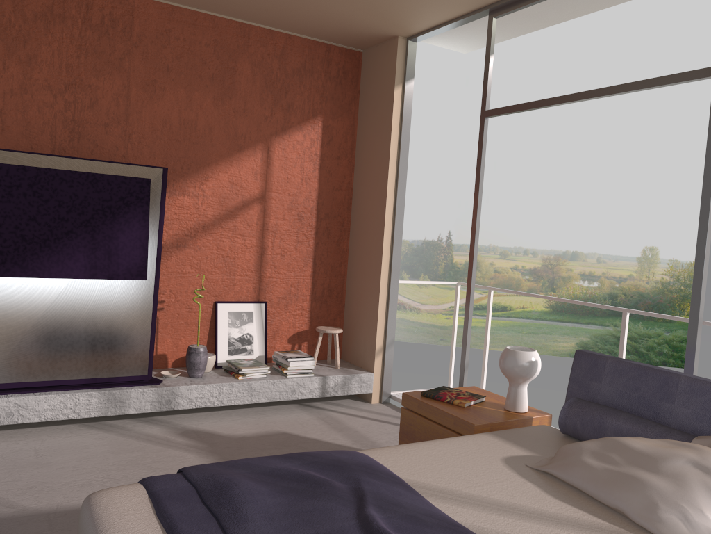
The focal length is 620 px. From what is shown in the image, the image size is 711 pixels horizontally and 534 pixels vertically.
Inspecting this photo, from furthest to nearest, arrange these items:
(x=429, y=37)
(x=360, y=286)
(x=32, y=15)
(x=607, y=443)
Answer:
(x=360, y=286) → (x=429, y=37) → (x=32, y=15) → (x=607, y=443)

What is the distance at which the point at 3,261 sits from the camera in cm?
398

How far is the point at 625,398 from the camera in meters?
2.88

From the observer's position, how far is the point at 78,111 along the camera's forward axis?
178 inches

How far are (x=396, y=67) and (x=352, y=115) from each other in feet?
2.22

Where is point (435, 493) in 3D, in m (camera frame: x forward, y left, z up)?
(2.20, -0.29, -0.81)

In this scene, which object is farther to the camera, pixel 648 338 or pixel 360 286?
pixel 648 338

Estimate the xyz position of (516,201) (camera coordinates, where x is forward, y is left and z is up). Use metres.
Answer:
(21.54, -5.62, 2.29)

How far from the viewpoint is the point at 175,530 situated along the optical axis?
1.77m

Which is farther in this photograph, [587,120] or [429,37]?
[587,120]

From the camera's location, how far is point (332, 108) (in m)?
5.59

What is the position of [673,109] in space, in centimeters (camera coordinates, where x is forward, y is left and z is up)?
(2064, -1065, 527)

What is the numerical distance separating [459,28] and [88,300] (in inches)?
137

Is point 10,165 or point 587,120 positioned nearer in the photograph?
point 10,165

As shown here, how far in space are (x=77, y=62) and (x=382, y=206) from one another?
102 inches

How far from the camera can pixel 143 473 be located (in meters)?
3.56

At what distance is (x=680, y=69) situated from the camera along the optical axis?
2055 centimetres

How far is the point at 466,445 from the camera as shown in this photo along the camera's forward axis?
8.99ft

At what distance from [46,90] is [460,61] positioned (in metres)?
19.1

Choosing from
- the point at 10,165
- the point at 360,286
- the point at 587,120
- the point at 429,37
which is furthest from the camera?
the point at 587,120

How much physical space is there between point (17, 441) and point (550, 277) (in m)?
19.7

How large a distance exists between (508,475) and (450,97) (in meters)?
20.6

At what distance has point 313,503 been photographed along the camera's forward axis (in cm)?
197
